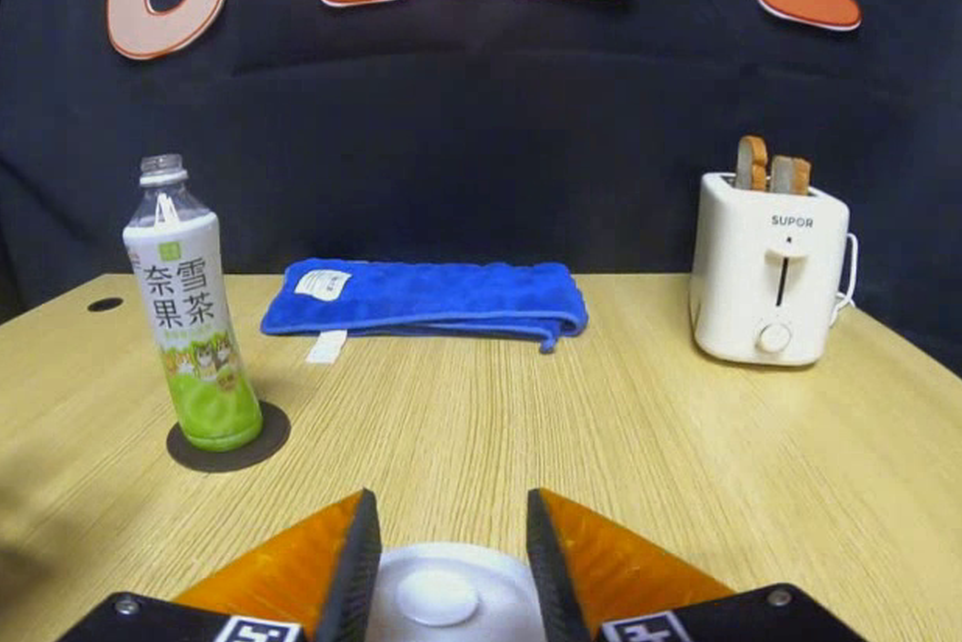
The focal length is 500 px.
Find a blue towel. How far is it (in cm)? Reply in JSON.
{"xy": [410, 299], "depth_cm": 53.3}
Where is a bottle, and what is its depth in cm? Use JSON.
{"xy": [173, 225], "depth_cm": 24.1}
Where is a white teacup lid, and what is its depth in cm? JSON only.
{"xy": [458, 606], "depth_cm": 11.7}
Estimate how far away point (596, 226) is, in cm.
61.5
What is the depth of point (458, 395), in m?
0.387
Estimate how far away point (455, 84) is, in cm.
56.1
